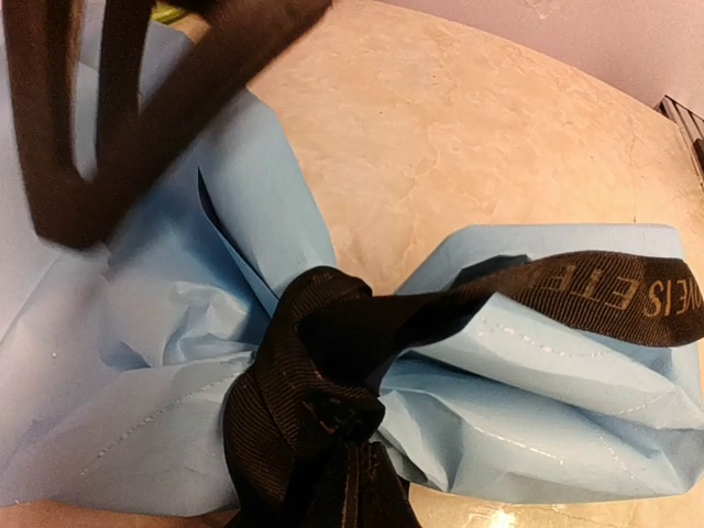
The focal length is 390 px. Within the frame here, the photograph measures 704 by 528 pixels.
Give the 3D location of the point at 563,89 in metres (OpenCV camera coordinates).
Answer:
(0.199, -0.165, 0.304)

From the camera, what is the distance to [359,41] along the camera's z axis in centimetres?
31.1

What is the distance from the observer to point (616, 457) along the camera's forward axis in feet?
0.25

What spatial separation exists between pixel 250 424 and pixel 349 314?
3.7 centimetres

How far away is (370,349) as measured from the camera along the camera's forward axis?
7.4cm

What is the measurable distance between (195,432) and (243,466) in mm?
16

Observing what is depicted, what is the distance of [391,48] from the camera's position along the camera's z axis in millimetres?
306

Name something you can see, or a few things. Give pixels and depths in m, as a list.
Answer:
- gathered paper (528,407): 0.083 m
- ribbon (319,363): 0.083 m

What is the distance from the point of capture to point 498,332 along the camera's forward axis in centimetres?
6.3

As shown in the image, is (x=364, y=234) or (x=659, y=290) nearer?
(x=659, y=290)

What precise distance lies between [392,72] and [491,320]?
267mm

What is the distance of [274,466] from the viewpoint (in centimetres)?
8.2

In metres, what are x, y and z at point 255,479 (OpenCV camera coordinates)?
(-0.024, 0.052, 0.083)

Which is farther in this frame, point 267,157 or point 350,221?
point 350,221

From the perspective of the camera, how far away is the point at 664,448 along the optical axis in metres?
0.08

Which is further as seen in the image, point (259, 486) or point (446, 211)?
point (446, 211)

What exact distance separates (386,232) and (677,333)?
0.13 metres

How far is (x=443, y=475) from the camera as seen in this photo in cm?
8.6
